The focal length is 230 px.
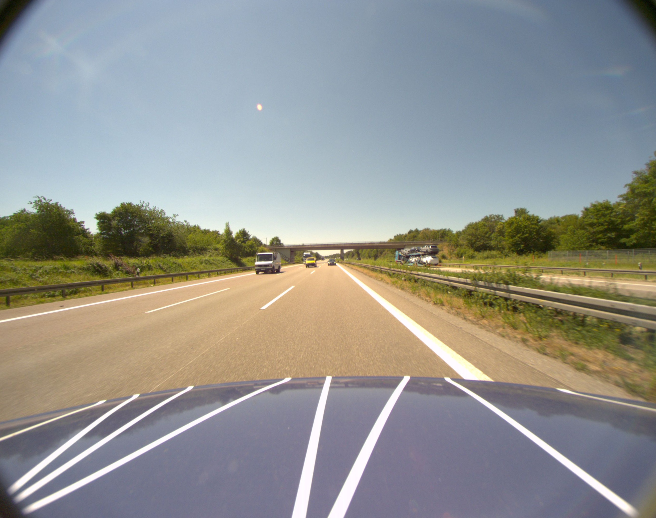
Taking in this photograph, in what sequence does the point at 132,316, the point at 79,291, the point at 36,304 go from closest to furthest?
the point at 132,316, the point at 36,304, the point at 79,291

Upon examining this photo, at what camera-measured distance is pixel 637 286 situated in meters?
13.9

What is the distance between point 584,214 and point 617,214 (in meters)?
5.70

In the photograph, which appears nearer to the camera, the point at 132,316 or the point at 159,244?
the point at 132,316

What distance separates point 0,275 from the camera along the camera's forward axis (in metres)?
12.1

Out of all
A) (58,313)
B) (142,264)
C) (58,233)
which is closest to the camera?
(58,313)

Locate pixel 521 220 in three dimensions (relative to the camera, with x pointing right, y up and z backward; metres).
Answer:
(49.79, 10.72, -59.70)

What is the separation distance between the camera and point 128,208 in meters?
45.0

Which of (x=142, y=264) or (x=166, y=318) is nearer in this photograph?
(x=166, y=318)

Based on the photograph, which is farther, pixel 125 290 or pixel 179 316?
pixel 125 290

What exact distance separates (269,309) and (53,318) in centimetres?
734

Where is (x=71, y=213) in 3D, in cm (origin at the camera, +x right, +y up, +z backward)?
(-5079, 938, -4540)

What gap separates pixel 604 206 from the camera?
54.9m

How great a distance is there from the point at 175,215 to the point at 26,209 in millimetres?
22794

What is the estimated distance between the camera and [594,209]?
56513 mm

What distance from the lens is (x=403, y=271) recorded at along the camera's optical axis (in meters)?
13.3

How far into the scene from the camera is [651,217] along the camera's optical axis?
27.4 m

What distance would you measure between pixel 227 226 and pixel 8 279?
99.1ft

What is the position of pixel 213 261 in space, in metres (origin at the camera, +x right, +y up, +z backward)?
(-16.86, 0.04, -33.49)

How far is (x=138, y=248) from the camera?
5060 cm

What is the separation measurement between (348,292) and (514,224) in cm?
7163

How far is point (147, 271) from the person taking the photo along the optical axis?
2119cm

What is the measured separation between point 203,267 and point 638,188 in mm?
52444
